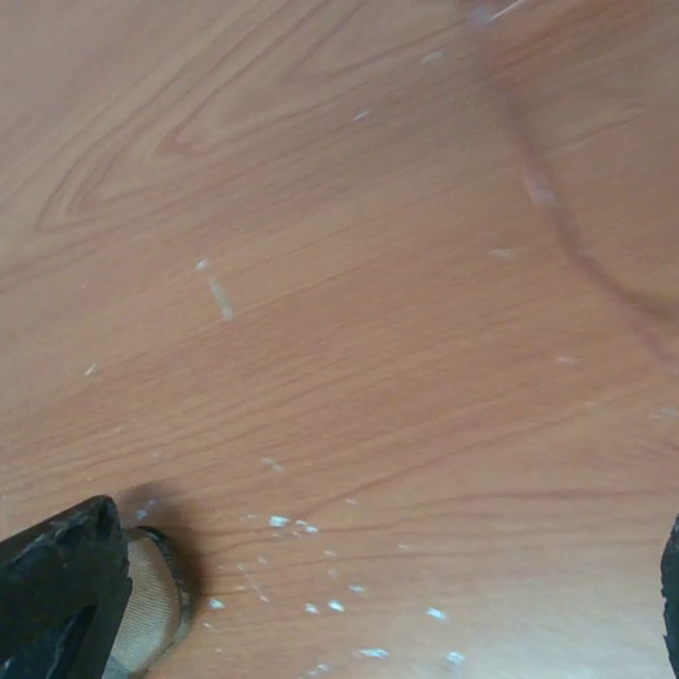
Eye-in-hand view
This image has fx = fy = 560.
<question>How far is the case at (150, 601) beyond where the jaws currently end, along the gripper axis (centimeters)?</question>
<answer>8.7 cm</answer>
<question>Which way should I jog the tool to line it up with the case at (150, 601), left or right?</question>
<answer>left</answer>
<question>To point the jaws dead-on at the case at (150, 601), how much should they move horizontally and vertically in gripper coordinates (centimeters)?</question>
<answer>left 10.6 cm, down 14.0 cm</answer>
